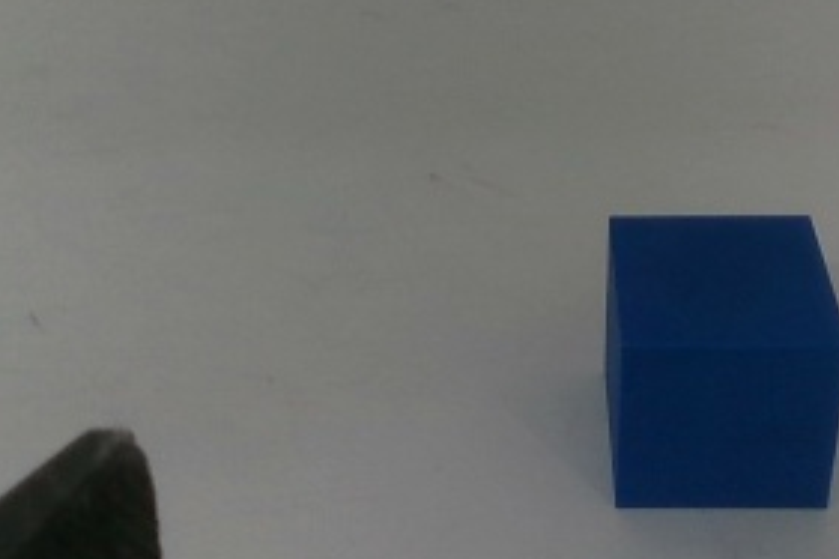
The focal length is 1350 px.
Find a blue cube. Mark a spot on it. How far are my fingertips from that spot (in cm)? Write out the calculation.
Where the fingertips would meet: pixel (562, 532), depth ~ 11.9 cm
Blue cube: pixel (730, 360), depth ~ 29.5 cm
Forward = object depth - fingertip depth = 29.5 - 11.9 = 17.6 cm
Right of the fingertips ~ 4.8 cm
Down from the fingertips ~ 1.0 cm
Total distance = sqrt(forward**2 + right**2 + down**2) = sqrt(17.6**2 + 4.8**2 + 1.0**2) = 18.3 cm
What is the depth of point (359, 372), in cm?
36.7
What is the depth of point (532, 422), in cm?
34.9
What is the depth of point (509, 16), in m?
0.56
